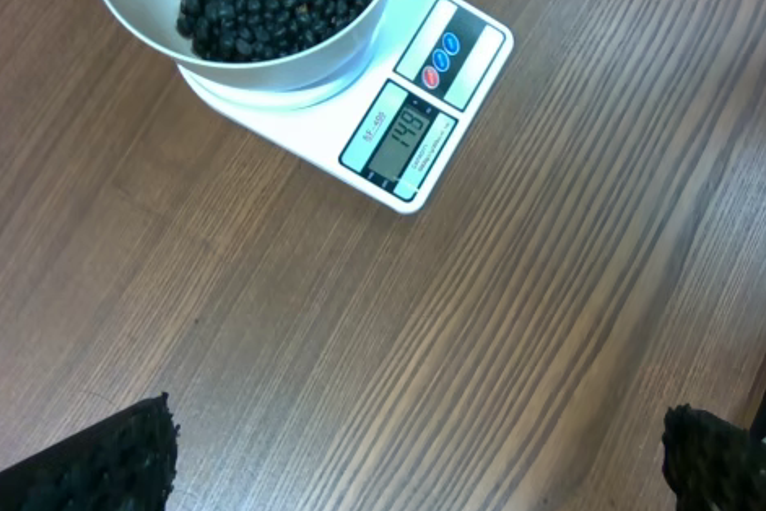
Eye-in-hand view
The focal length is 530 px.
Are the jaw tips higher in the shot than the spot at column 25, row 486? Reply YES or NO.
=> YES.
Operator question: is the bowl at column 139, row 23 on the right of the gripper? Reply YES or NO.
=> NO.
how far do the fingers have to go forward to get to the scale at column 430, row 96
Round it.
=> Roughly 11in ahead of the tips.
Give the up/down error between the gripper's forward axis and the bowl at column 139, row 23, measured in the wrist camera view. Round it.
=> Offset is 2in up.
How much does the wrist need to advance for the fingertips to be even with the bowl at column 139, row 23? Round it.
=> Looks like 9in.
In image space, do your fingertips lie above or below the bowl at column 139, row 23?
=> In the frame, the fingertips are below the bowl at column 139, row 23.
